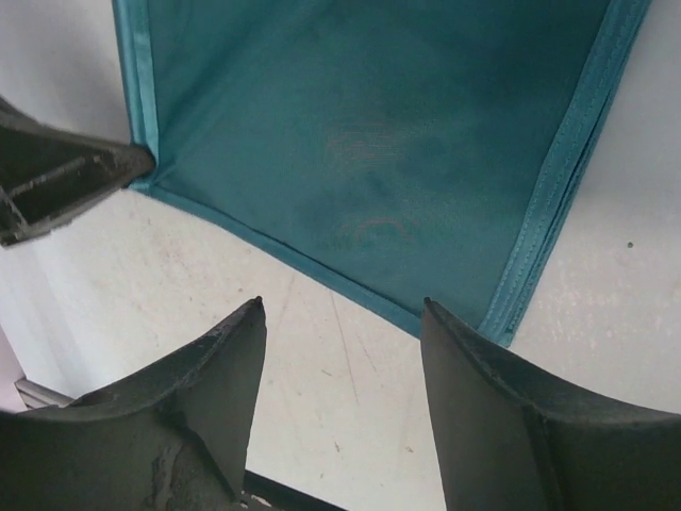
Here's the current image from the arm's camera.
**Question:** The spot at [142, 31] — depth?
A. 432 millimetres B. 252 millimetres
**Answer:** B.

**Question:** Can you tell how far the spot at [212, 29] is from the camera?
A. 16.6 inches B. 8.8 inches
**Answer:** B.

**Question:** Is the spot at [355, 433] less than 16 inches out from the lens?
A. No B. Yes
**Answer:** B.

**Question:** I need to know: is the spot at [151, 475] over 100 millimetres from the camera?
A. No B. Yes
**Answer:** A.

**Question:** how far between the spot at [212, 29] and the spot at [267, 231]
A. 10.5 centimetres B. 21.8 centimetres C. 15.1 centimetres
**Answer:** A.

